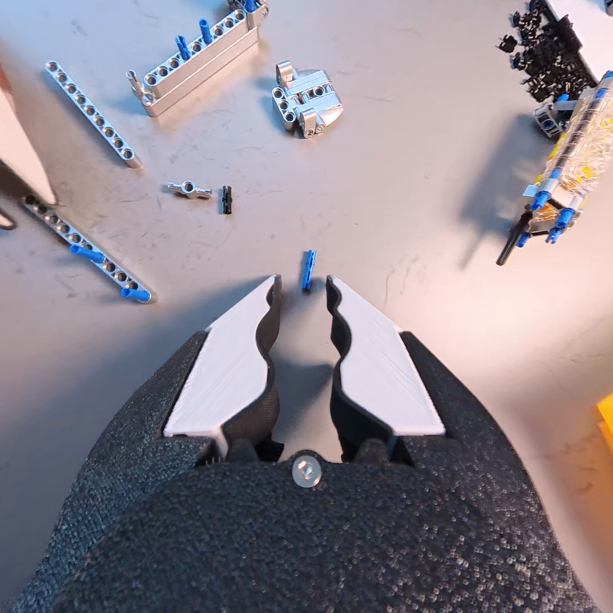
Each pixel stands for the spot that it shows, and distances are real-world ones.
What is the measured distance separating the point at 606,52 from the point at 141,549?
1.159 ft

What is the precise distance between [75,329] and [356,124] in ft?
0.69

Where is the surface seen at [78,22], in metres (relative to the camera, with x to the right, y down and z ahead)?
(-0.138, -0.172, 0.156)

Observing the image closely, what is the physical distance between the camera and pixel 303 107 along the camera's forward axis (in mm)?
157

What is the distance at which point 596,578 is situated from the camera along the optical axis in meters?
0.16

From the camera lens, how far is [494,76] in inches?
7.00

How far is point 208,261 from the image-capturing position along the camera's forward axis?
6.05 inches

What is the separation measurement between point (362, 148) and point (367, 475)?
0.590ft

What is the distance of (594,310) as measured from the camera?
0.17m

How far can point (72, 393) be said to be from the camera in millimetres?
142

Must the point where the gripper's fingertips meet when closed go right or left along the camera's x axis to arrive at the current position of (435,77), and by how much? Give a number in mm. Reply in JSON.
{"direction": "right", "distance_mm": 87}

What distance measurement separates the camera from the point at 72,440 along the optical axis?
0.14 metres

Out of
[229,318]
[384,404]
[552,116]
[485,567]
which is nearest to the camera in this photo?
[485,567]

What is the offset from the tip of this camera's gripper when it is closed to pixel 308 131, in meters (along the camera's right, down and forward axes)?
(0.001, -0.094, 0.006)

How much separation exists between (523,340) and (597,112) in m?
0.13

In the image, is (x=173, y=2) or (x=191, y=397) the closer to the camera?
(x=191, y=397)

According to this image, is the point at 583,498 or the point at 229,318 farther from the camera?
the point at 583,498

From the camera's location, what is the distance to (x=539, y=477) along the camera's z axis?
0.16m

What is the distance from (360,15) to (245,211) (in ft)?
0.51

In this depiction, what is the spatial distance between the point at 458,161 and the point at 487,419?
173mm

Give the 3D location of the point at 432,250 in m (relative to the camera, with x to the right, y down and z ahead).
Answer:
(0.081, -0.036, 0.166)

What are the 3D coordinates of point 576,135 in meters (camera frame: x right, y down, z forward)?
(0.149, -0.094, 0.141)

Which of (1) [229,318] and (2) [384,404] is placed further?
(1) [229,318]

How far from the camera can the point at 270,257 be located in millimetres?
157

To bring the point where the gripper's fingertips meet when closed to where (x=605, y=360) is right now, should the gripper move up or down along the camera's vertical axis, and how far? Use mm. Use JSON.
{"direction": "down", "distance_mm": 50}

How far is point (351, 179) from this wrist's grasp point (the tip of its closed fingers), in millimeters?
74

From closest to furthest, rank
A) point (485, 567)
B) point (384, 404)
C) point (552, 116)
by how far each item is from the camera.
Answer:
point (485, 567)
point (384, 404)
point (552, 116)
